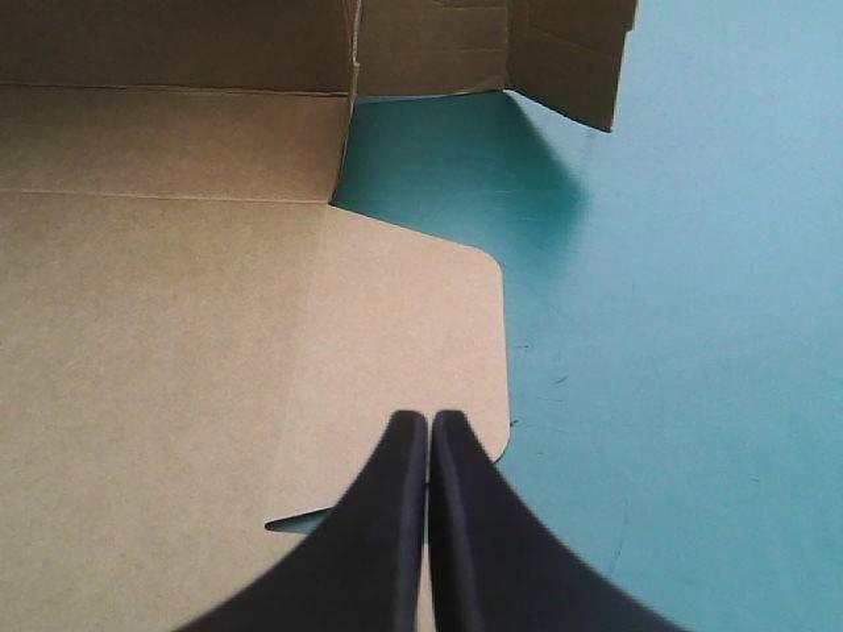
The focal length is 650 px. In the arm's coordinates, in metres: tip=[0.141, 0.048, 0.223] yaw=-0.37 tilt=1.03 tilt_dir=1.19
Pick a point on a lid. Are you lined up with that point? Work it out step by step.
Lid: at (198, 329)
Spot straight below the gripper: (411, 623)
Error right in the image ~ -0.103 m
Error up in the image ~ 0.123 m
Image right, in the arm's axes = (cos(yaw), sin(yaw)) = (cos(-0.37), sin(-0.37)) = (0.932, -0.362)
Image up, in the arm's axes = (-sin(yaw), cos(yaw)) = (0.362, 0.932)
Move = error right * image right + error up * image up = -0.103 * (0.932, -0.362) + 0.123 * (0.362, 0.932) = (-0.051, 0.152) m
Goal = tip + move = (0.141, 0.048) + (-0.051, 0.152) = (0.090, 0.200) m
Distance to move = sqrt((-0.051)**2 + 0.152**2) = 0.160 m
Lined up (within 0.02 m)? 0.160 >= 0.02, so no
